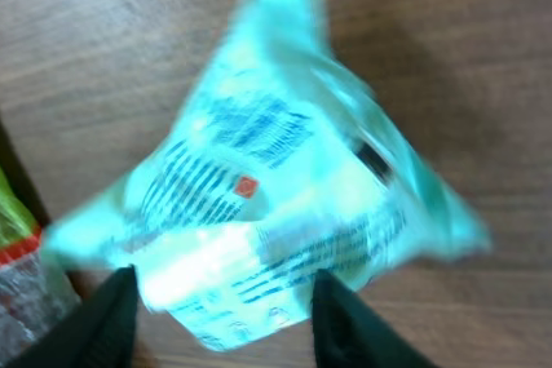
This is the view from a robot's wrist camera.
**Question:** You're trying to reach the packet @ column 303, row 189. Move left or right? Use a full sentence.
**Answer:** From the hand's current position, the packet @ column 303, row 189 is to the right.

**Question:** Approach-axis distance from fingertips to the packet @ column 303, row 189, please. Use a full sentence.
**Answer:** Looking down the gripper's axis, the fingertips are behind the packet @ column 303, row 189 by 7 mm.

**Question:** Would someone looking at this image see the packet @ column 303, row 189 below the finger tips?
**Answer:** No.

